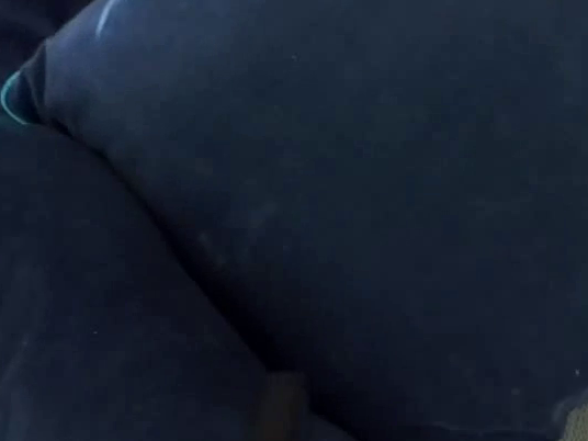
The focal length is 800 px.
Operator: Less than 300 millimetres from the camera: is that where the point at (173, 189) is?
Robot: No
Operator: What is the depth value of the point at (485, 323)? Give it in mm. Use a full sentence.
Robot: The distance between the lens and the point at (485, 323) is 398 millimetres.
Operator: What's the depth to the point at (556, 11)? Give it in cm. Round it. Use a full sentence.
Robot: The point at (556, 11) lies at roughly 37 centimetres from the camera.
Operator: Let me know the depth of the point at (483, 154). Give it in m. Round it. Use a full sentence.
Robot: In this image, the depth of the point at (483, 154) is roughly 0.38 metres.
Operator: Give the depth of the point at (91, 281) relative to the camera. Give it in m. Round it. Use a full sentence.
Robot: The z-distance from the camera to the point at (91, 281) is 0.43 metres.
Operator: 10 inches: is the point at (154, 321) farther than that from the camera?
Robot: Yes
